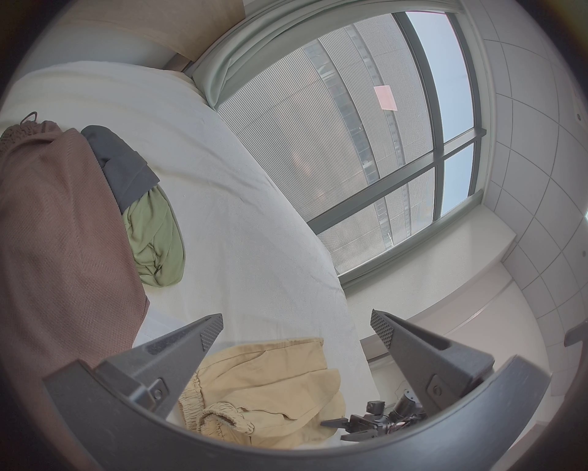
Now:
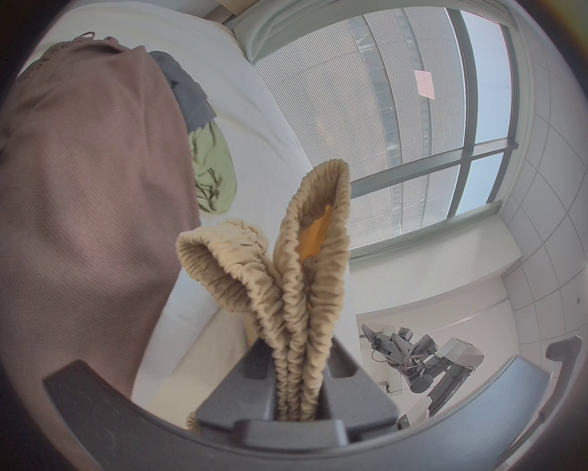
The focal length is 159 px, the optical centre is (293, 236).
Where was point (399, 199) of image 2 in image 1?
[384, 212]
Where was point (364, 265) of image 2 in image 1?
[363, 285]
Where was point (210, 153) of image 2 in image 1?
[148, 227]
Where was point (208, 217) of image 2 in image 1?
[156, 292]
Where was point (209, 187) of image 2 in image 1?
[152, 262]
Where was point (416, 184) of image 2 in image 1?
[398, 194]
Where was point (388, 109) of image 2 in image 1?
[355, 128]
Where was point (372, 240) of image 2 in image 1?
[366, 258]
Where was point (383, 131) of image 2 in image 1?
[354, 151]
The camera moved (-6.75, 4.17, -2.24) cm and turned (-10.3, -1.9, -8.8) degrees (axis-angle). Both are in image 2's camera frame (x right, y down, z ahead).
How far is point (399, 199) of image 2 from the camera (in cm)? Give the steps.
Same point in image 1: (384, 212)
Lens distortion: too large to triangulate
Depth by eye ≈ 150.8 cm
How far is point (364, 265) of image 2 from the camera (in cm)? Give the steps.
Same point in image 1: (363, 285)
Lens distortion: small
Corrected for the turn = (363, 285) rotated by (10.3, 1.9, 8.8) degrees = (360, 266)
Shift in x = 360 - 364 = -4 px, too small to triangulate
Depth by eye ≈ 208.5 cm
